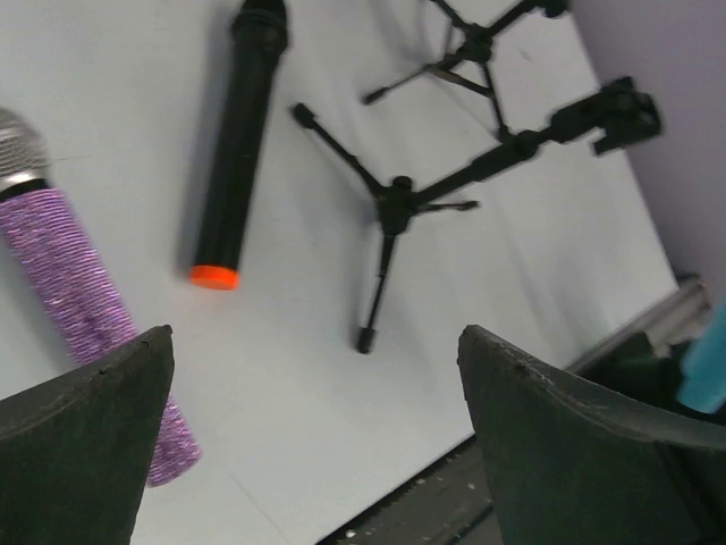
lateral delta fingertips to the purple glitter microphone
Round it.
=> Left 17 centimeters
How far does the hand need to go straight ahead to be even with the purple glitter microphone? Round it.
=> 13 centimeters
Robot, is the tripod stand at (x=618, y=110) under 12 centimeters from your finger tips? Yes or no?
=> No
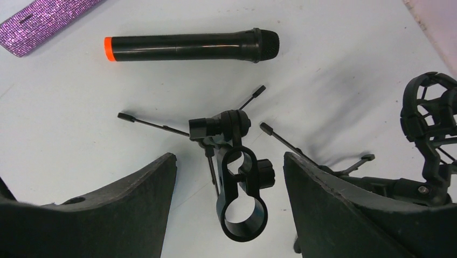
lateral delta fingertips to the purple glitter microphone
Round it.
=> Left 23 centimeters
How far does the hand need to go straight ahead to be even with the purple glitter microphone? Round it.
=> 21 centimeters
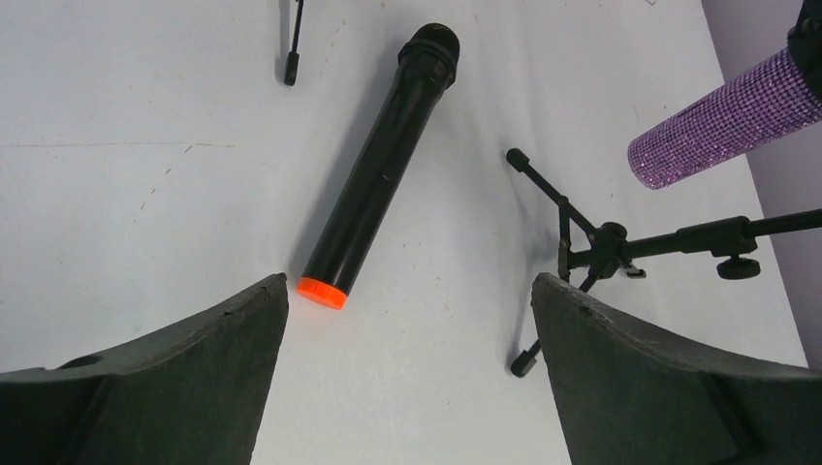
lateral delta fingertips to the black tripod stand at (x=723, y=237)
Round it.
=> Right 19 centimeters
How far does the hand need to go straight ahead to be even with the black microphone at (x=429, y=53)? Round it.
=> 23 centimeters
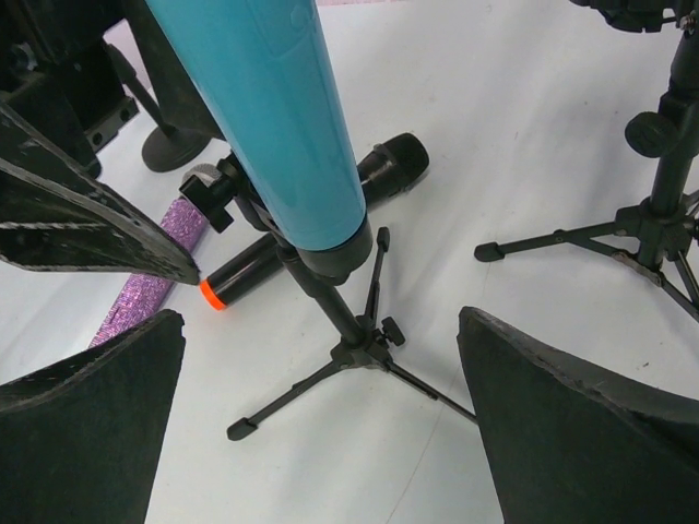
lateral delta fingertips to the tripod stand at (x=666, y=223)
Round it.
=> Right 20 centimeters
How far does the hand need to go straight ahead to be even with the tripod stand at (x=666, y=223)? Round it.
=> 11 centimeters
